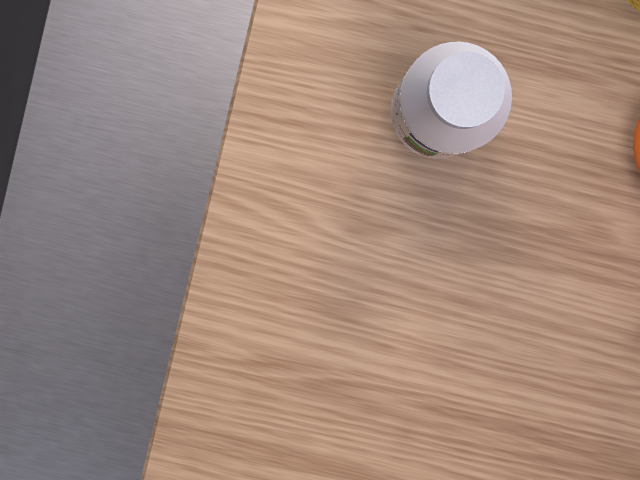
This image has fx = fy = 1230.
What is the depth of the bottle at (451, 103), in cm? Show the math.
True span ≈ 4.6 cm
Opposite edges: (429, 49), (470, 150)
Apparent span = √((470 - 429)² + (150 - 49)²) = 109 px
Depth = focal length · true span / apparent span = 1230 · 4.6 / 109 = 51.9 cm
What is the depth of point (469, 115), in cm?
48.8
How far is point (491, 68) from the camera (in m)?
0.49
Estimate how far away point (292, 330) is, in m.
0.61
